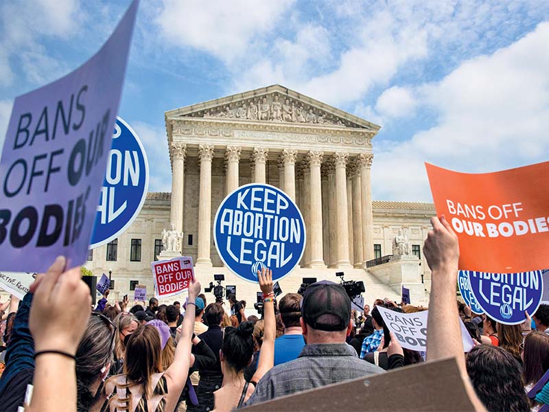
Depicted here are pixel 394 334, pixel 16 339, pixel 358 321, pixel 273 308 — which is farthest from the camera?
pixel 358 321

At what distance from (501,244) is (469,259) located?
0.41m

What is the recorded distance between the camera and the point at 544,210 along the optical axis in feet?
11.4

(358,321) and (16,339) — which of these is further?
(358,321)

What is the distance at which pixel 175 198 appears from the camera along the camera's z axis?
41.1 meters

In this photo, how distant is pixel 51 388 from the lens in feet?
4.49

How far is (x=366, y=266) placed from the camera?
140 feet

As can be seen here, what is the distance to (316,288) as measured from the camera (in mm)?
2787

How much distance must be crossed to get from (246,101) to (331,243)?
49.3ft

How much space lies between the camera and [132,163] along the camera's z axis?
196 inches

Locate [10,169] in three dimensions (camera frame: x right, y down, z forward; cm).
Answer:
(-115, -16, 215)

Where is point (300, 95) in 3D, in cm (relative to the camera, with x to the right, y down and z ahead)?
(234, -976, 4391)

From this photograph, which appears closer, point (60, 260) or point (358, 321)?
point (60, 260)

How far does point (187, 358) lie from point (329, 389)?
8.34ft

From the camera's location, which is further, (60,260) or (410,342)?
(410,342)

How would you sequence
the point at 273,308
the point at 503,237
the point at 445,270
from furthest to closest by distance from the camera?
the point at 273,308 > the point at 503,237 > the point at 445,270

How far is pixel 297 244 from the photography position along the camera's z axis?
6492 mm

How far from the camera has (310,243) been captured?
42531mm

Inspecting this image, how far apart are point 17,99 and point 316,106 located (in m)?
42.9

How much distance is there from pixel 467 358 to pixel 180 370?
1.80 metres

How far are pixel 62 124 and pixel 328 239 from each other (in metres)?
45.4

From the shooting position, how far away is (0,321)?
7.00 m

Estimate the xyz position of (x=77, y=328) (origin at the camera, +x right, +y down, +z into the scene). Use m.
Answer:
(-0.55, 0.34, 1.39)
